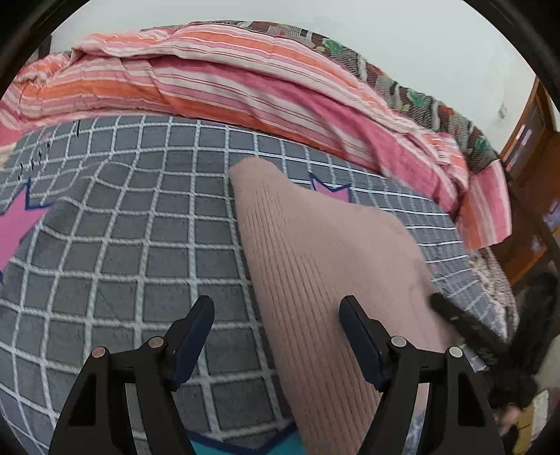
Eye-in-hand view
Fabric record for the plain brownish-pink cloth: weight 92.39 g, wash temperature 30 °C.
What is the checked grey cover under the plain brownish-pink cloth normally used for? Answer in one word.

Bedding

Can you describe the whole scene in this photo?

A brownish-pink piece of fabric lies on a grey bedcover with a grid of pale lines. Behind it is a long bundle of pink and orange striped cloth, with some patterned fabric beside it. Black gripper fingers reach in from the bottom and right edges.

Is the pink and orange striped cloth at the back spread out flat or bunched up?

It is bunched up into a long, folded bundle.

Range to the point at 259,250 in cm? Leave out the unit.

16.1

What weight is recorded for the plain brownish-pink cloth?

92.39 g

